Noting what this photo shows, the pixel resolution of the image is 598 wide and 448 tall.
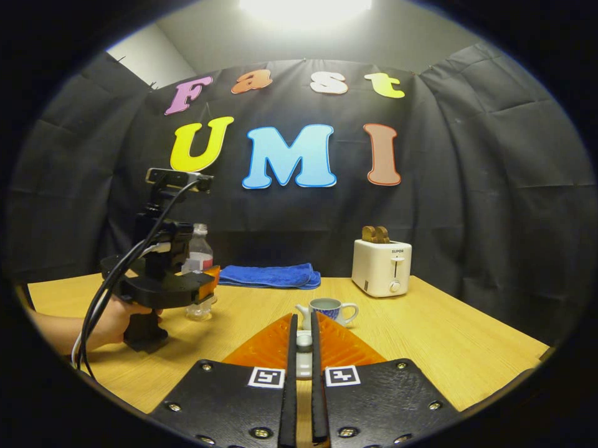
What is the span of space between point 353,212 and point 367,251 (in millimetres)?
237

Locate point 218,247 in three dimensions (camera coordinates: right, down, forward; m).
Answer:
(-0.329, 0.109, 0.754)

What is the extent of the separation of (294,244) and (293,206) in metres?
0.160

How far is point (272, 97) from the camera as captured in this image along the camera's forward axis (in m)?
0.761

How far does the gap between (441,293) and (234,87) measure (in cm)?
137.8

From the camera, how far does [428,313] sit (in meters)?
0.341

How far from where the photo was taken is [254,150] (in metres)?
0.734

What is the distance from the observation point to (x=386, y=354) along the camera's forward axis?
0.734 feet

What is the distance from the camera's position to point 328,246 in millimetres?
726

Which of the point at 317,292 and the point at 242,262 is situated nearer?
the point at 317,292

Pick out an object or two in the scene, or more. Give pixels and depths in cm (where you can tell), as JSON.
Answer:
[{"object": "folded blue cloth", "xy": [270, 275], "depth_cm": 62.2}, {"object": "bottle", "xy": [200, 254]}, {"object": "open teapot", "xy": [329, 309], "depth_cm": 30.1}, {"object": "white toaster", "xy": [380, 267], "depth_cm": 47.1}, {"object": "small white teapot lid", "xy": [304, 354]}]

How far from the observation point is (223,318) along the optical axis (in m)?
0.357

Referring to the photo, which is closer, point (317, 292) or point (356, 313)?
point (356, 313)

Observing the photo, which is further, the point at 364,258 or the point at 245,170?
the point at 245,170

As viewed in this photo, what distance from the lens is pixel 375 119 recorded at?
72.8cm

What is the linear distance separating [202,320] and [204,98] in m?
1.153

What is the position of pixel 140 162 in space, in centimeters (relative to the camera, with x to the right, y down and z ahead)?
(-77.6, -35.1, 68.9)

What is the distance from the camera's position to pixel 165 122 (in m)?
0.736
